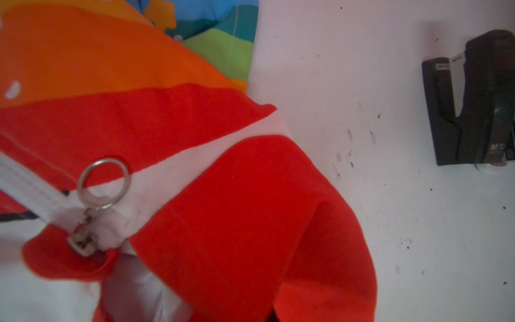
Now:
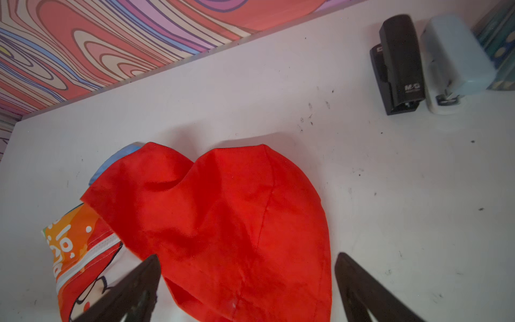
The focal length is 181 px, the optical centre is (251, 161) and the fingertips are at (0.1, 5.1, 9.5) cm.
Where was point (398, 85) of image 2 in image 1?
[481, 139]
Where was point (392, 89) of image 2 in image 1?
[463, 138]
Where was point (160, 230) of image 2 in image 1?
out of view
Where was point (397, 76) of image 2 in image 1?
[487, 128]
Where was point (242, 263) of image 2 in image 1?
out of view
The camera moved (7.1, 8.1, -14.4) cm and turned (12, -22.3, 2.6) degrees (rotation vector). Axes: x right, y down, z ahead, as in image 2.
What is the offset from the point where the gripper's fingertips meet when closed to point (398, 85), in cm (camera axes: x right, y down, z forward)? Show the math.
In image 1: (481, 139)
Lens distortion: small
With the camera's turn undone = (481, 139) rotated by (-12, 22.3, -2.6) degrees = (867, 148)
Shift in x = 867 - 398 = 469 px
Pixels from centre = 867 - 251 = 616 px
Depth = (focal length · move right - pixels from centre · move ahead) / shift = (181 · 7.1 - 616 · (-14.4)) / 469 = (1285.1 - (-8870.4)) / 469 = 10155.5 / 469 = 21.7 cm
Right of the camera ≈ 17.8 cm
Down from the camera ≈ -8.5 cm
From the fingertips = (right, down, depth) - fingertips = (17.8, -8.5, 21.7) - (0.1, 5.1, 9.5) = (17.7, -13.6, 12.2) cm
If I closed now, would that point be between the fingertips? no
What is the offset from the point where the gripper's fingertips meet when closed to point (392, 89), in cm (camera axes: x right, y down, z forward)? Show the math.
In image 1: (463, 138)
Lens distortion: small
With the camera's turn undone = (463, 138) rotated by (-12, 22.3, -2.6) degrees = (786, 151)
Shift in x = 786 - 392 = 394 px
Pixels from centre = 786 - 251 = 535 px
Depth = (focal length · move right - pixels from centre · move ahead) / shift = (181 · 7.1 - 535 · (-14.4)) / 394 = (1285.1 - (-7704)) / 394 = 8989.1 / 394 = 22.8 cm
Right of the camera ≈ 18.0 cm
Down from the camera ≈ -8.4 cm
From the fingertips = (right, down, depth) - fingertips = (18.0, -8.4, 22.8) - (0.1, 5.1, 9.5) = (17.9, -13.5, 13.3) cm
If I closed now, would that point be between the fingertips? no
